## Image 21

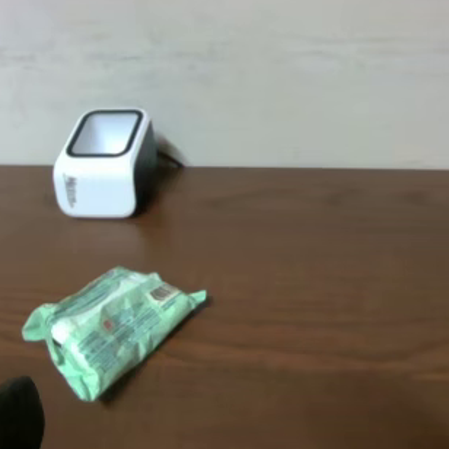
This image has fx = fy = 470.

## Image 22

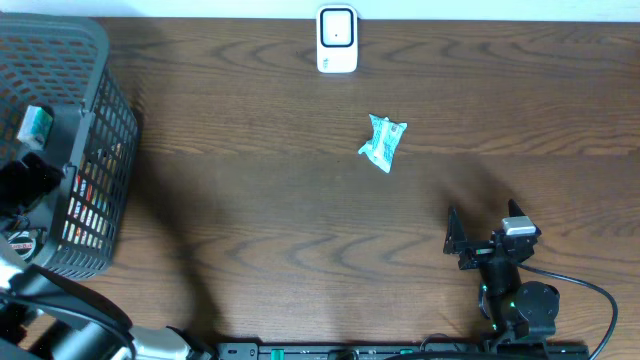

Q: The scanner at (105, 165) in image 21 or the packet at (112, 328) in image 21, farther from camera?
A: I'd go with the scanner.
